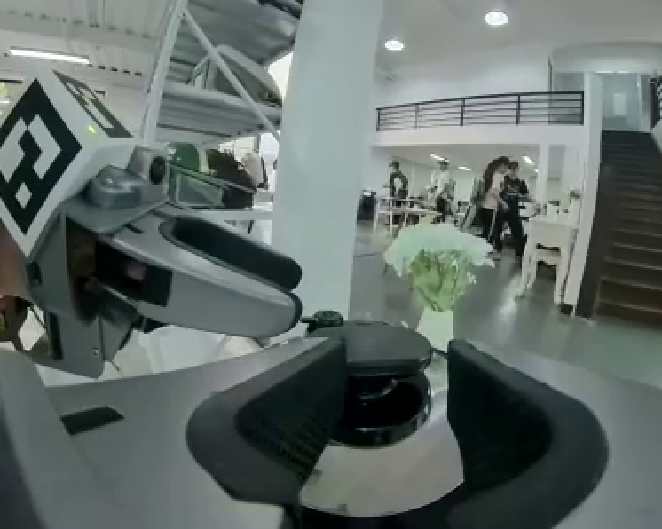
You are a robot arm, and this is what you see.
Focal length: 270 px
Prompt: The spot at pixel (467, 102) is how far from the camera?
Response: Approximately 545.1 cm

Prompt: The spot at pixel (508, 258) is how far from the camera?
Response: Approximately 366.3 cm

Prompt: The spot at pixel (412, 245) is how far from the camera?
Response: Approximately 39.4 cm

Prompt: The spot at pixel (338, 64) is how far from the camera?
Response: Approximately 81.1 cm

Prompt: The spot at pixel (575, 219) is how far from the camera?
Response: Approximately 170.4 cm

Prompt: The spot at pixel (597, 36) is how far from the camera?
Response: Approximately 259.7 cm

